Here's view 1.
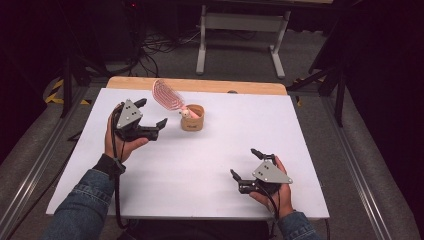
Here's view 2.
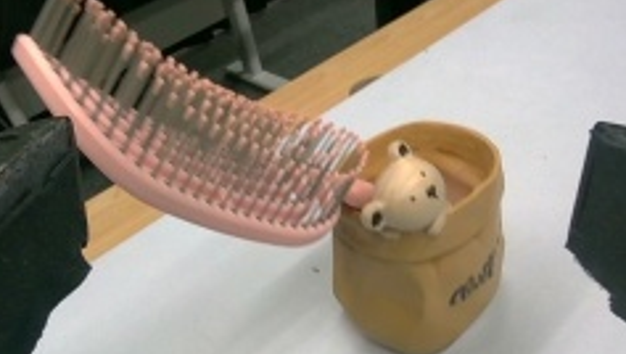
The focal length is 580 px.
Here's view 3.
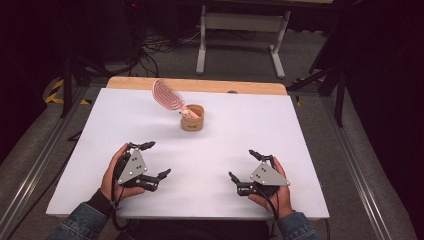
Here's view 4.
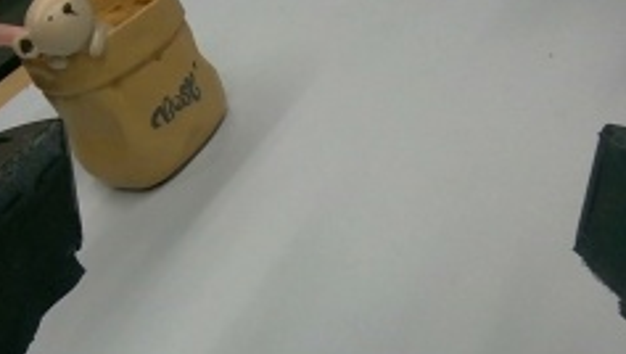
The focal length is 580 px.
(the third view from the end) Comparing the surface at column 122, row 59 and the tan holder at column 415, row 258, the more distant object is the tan holder at column 415, row 258.
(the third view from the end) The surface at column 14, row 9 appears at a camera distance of 1451 millimetres.
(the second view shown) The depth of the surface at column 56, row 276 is 87 millimetres.
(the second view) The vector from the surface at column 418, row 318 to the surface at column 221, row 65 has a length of 1920 millimetres.
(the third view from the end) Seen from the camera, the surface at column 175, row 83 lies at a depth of 164 millimetres.
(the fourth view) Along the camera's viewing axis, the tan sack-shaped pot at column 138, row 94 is 252 millimetres out.
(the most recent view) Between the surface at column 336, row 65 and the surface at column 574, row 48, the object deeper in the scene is the surface at column 336, row 65.
